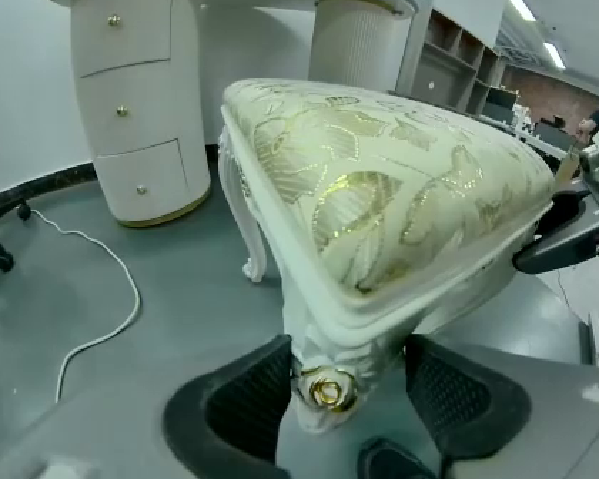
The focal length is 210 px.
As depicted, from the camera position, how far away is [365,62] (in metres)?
0.56

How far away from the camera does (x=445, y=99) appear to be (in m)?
1.12

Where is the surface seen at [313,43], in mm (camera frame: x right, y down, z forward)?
(16, -693, 605)

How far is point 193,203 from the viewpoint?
77.7cm

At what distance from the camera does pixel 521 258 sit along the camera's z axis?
0.432ft

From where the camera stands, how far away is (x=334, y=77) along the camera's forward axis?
620 mm

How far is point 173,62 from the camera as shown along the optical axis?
1.526ft

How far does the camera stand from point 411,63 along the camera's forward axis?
91.5 centimetres

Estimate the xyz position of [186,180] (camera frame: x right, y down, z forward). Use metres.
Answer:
(-0.392, -0.197, 0.707)

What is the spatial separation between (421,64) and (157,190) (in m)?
1.47

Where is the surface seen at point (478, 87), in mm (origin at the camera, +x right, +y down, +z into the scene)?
(1310, -1190, 1071)

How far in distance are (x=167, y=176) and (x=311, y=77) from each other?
595 mm

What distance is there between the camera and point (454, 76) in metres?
0.99

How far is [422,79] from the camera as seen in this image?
1.00m
